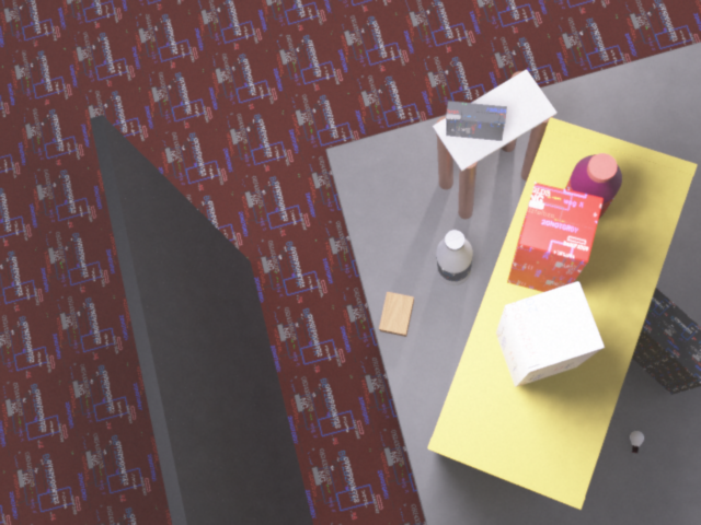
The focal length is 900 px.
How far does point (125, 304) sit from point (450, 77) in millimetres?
1064

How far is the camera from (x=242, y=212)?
240.8 centimetres

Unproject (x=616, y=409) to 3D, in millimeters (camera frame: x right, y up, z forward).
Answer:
(458, -254, 1551)

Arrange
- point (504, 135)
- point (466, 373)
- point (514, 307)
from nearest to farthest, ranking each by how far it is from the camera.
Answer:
1. point (514, 307)
2. point (466, 373)
3. point (504, 135)

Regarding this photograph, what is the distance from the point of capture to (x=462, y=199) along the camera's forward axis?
1.533m

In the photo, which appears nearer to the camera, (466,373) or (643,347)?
(466,373)

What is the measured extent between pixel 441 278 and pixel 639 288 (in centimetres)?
55.5

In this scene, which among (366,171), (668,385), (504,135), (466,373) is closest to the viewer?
(466,373)

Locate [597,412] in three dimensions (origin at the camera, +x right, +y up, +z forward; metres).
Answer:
(0.292, -0.178, 1.063)

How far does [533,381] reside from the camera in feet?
3.538

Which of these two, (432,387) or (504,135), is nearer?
(504,135)

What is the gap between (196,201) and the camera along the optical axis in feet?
7.970

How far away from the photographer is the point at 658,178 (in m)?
1.114

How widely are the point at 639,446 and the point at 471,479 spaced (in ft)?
0.945

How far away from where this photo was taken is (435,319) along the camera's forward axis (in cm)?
161.8

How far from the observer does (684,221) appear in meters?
1.608

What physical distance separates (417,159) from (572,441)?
2.490 feet

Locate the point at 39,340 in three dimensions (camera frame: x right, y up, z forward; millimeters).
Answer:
(-826, -208, 2394)

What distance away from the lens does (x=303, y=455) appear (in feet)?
7.395

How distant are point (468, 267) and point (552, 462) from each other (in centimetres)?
51.8

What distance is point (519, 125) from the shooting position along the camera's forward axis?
136.7 cm

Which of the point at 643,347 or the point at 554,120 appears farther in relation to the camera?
the point at 643,347

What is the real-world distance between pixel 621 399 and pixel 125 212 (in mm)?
888
